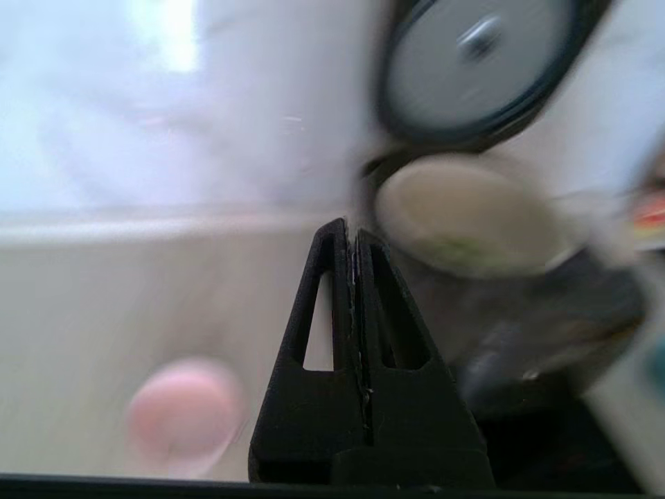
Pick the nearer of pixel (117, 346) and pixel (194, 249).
Pixel (117, 346).
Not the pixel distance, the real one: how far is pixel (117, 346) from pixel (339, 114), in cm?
Close to 47.8 cm.
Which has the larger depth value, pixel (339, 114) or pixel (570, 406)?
Pixel (339, 114).
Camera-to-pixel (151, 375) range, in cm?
Maybe 54.8 cm.
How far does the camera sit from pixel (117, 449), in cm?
The camera is 45.8 cm from pixel (117, 449).
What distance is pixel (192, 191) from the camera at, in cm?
Roughly 75.8 cm from the viewpoint.
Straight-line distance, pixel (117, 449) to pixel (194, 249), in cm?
It comes to 36.7 cm.
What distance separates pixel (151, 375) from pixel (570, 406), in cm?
It's about 53.0 cm.
